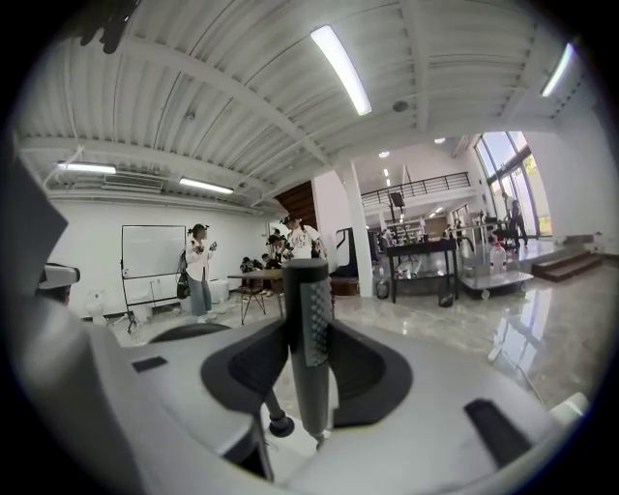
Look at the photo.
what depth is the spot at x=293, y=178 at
129.3 inches
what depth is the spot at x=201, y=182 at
93.5 inches
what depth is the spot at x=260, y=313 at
90.9 inches
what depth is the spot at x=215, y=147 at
78.0 inches
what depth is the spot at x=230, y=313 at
92.6 inches
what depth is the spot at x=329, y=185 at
150.5 inches
